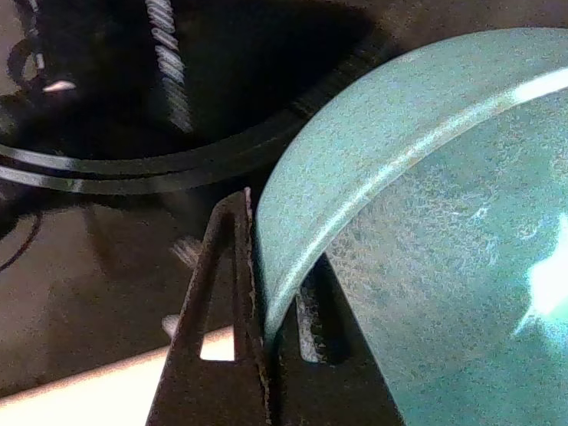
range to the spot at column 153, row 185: 0.18m.
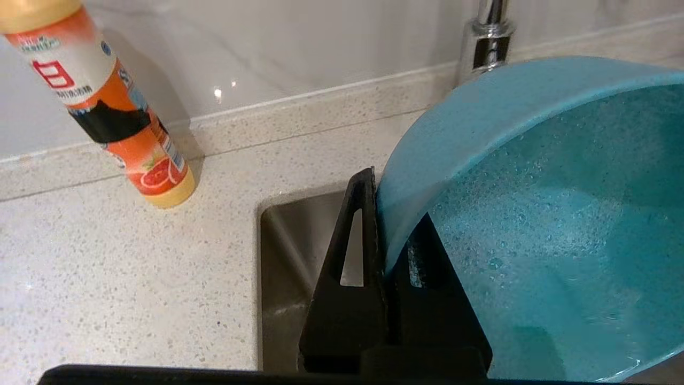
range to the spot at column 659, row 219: 0.13m.
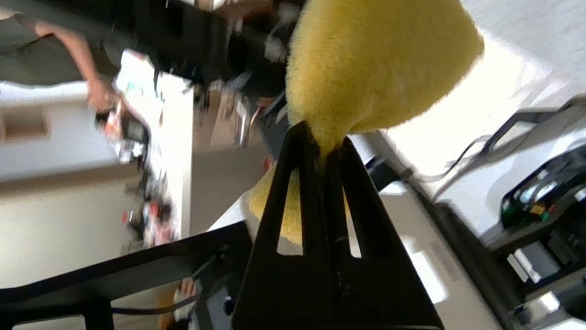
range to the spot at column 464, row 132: 1.34m.
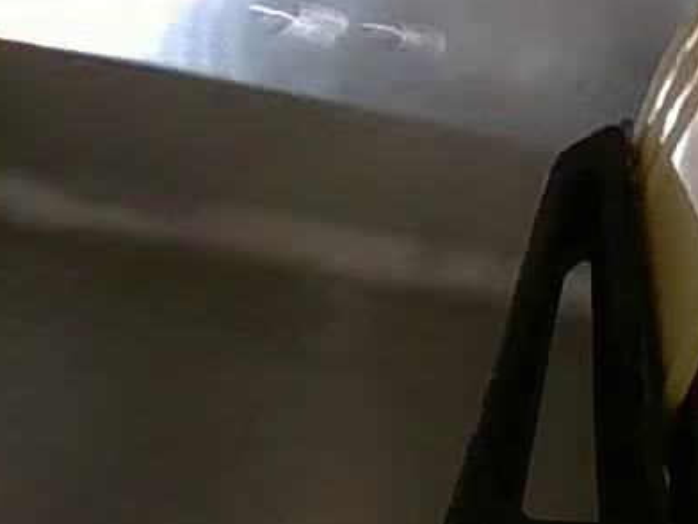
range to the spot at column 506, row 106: 0.34m.
